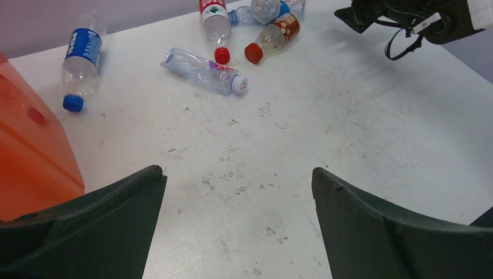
From the camera's view, which side of the blue-capped bottle at (79,66) should you push, left or right, to slide it toward the red-labelled bottle at (281,31)?
Left.
If this photo were mirrored horizontally, would the red-labelled bottle at (281,31) appear to the left or right of the blue-capped bottle at (79,66)?
Left.
